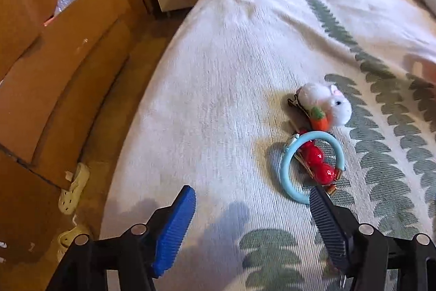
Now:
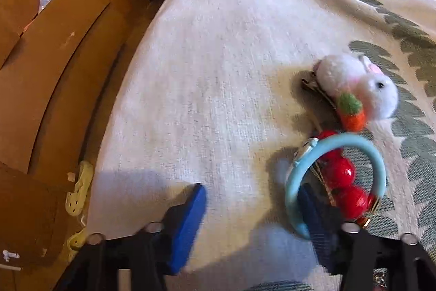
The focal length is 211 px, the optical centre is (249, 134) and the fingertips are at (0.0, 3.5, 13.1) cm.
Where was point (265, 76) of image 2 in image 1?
[265, 95]
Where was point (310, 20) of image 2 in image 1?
[299, 57]
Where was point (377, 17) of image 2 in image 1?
[349, 56]
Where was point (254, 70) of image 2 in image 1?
[257, 91]
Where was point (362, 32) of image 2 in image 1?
[336, 67]
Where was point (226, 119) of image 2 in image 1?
[237, 121]
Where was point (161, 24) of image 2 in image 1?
[180, 47]
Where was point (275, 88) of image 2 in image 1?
[271, 104]
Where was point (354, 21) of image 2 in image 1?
[331, 58]
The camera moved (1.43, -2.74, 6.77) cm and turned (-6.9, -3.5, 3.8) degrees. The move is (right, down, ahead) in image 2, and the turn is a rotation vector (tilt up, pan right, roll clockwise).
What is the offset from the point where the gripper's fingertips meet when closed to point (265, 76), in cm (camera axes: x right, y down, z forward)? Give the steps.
Match in image 1: (265, 95)
Lens distortion: too large to triangulate
Estimated depth ≈ 15.0 cm
Right of the camera = (x - centre x) × depth / focal length = (265 - 249) × 15.0 / 211 = 1.1 cm
Down from the camera = (y - centre y) × depth / focal length = (76 - 134) × 15.0 / 211 = -4.1 cm
Offset = (right, down, depth) - fingertips = (1.1, -4.1, 15.0) - (0.0, 3.5, 13.1) = (1.1, -7.6, 1.9) cm
If I closed now, would that point be between the fingertips? no
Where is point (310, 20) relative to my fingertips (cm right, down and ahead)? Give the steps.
Match in image 1: (299, 57)
Lens distortion: too large to triangulate
Estimated depth ≈ 17.7 cm
Right of the camera ≈ 6.0 cm
Down from the camera ≈ -11.0 cm
Offset = (right, down, depth) - fingertips = (6.0, -11.0, 17.7) - (0.0, 3.5, 13.1) = (6.0, -14.5, 4.6) cm
If I closed now, would that point be between the fingertips? no
